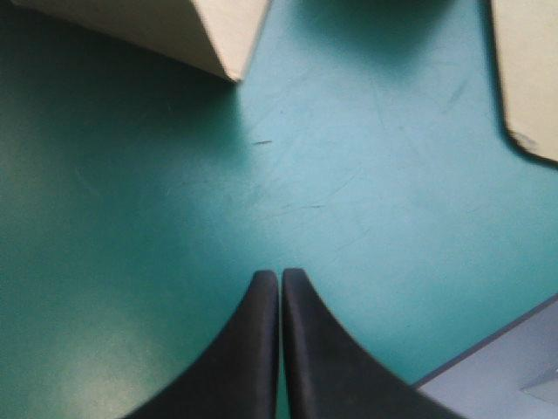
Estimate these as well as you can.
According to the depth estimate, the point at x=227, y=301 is 19.6 centimeters from the camera.
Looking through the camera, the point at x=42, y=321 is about 19.7 centimeters away.
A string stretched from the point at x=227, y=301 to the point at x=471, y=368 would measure 10.9 centimeters.
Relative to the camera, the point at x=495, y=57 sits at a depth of 21.9 centimeters.
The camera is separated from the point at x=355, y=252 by 20.0 centimeters.
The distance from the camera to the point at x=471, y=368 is 18.5 centimeters.
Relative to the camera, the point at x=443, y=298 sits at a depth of 19.3 centimeters.
